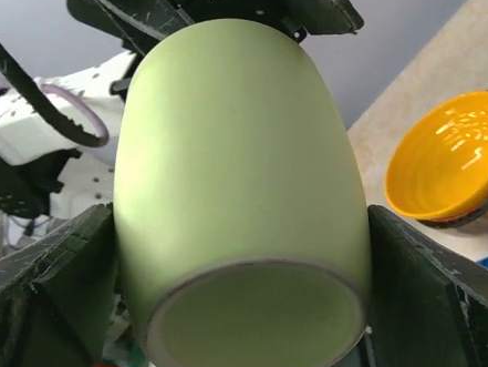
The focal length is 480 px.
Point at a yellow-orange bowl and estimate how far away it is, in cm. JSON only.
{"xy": [454, 156], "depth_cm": 42.2}
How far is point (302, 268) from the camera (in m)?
0.10
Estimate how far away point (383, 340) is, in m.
0.12
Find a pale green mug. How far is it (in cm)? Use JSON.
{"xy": [241, 206], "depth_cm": 10.8}
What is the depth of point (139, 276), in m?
0.11
